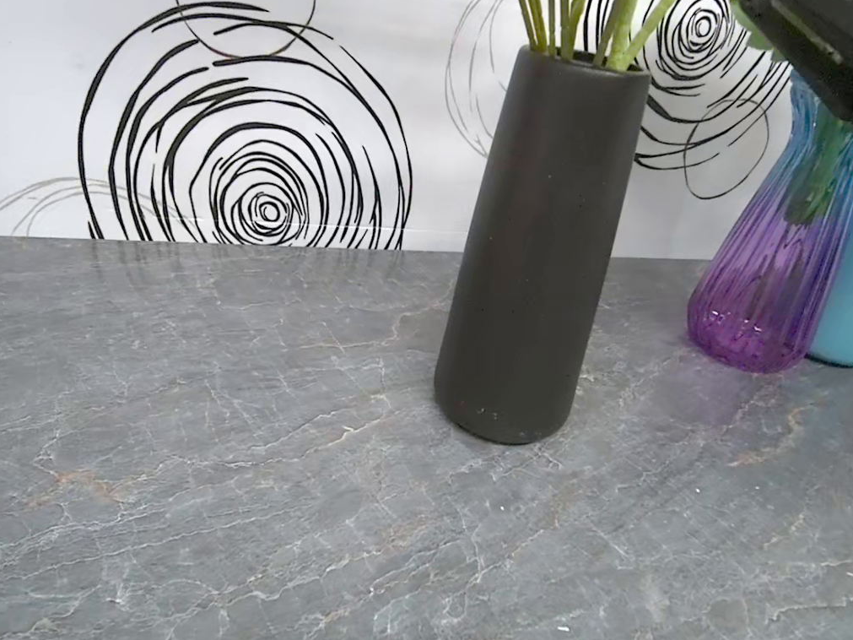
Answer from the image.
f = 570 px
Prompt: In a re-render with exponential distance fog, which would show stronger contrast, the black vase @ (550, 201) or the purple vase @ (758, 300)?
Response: the black vase

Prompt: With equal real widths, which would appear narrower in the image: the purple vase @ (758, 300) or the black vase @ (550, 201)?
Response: the purple vase

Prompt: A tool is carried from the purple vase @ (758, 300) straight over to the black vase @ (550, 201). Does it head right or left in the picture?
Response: left

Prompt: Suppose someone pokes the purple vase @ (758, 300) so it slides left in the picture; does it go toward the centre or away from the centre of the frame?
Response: toward the centre

